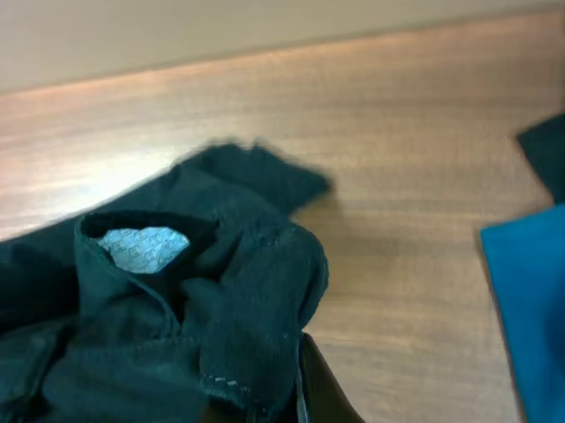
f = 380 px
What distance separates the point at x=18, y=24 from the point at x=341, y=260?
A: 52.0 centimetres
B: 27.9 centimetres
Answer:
A: 52.0 centimetres
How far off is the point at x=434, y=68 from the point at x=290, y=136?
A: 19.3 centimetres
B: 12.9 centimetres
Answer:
A: 19.3 centimetres
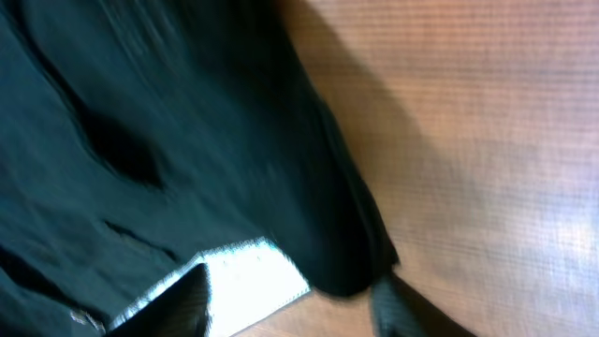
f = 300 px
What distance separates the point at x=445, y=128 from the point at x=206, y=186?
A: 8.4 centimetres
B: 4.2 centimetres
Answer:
A: 8.4 centimetres
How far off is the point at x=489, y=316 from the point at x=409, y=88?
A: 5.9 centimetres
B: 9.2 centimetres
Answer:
B: 9.2 centimetres
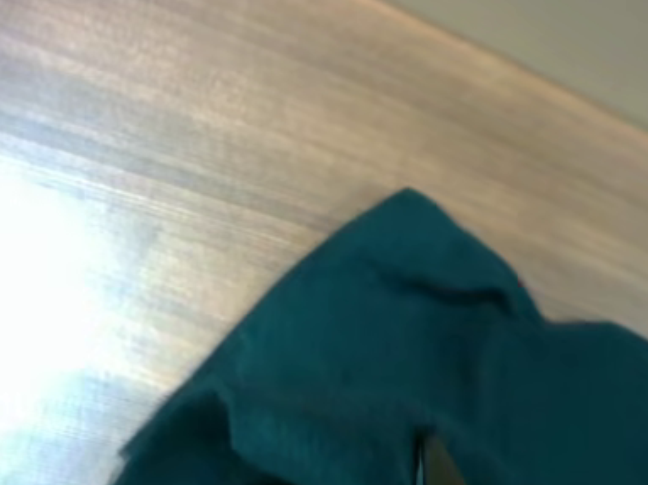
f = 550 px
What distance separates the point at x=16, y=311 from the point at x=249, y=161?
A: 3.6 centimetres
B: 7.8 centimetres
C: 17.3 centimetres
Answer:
C: 17.3 centimetres
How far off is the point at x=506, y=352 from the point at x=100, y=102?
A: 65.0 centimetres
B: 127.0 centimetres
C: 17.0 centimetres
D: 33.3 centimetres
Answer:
D: 33.3 centimetres
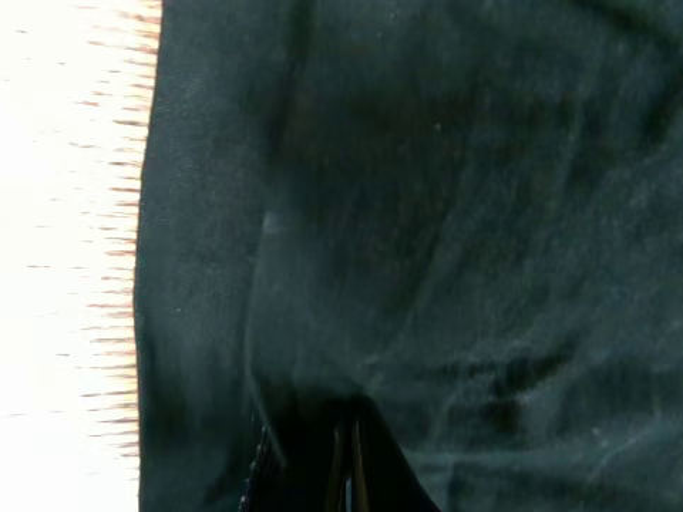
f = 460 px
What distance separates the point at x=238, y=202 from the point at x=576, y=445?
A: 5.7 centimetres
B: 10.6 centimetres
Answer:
B: 10.6 centimetres
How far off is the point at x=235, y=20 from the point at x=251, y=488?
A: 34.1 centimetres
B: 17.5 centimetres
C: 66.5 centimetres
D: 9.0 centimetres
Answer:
D: 9.0 centimetres
